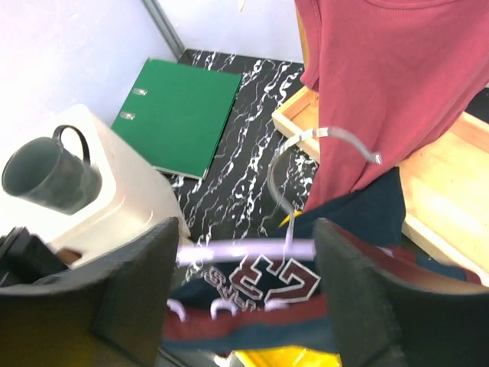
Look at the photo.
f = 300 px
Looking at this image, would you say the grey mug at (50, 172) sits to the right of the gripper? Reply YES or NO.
NO

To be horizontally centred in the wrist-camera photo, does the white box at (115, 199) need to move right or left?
Right

